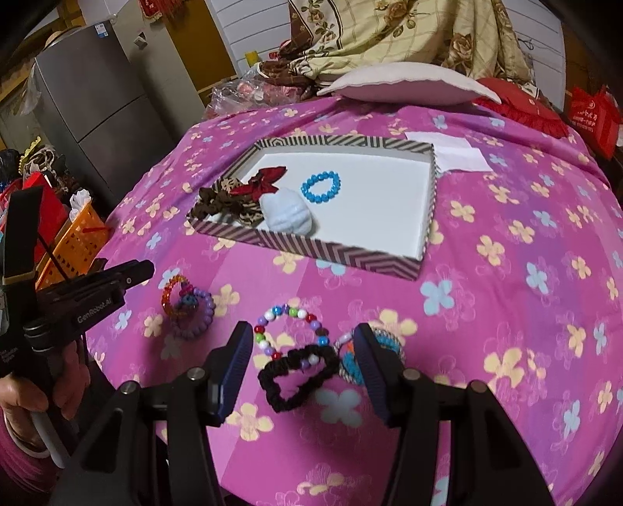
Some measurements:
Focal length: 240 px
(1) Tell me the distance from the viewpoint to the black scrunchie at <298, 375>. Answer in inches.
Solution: The black scrunchie at <298, 375> sits about 7.7 inches away.
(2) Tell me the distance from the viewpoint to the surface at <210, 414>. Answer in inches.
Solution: The surface at <210, 414> sits about 2.5 inches away.
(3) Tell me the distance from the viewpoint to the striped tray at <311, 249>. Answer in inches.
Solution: The striped tray at <311, 249> sits about 9.8 inches away.
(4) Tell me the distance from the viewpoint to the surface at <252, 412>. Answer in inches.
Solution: The surface at <252, 412> sits about 7.2 inches away.
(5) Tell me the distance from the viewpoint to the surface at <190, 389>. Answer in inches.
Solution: The surface at <190, 389> sits about 2.6 inches away.
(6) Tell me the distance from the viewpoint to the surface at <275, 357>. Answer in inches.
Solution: The surface at <275, 357> sits about 8.0 inches away.
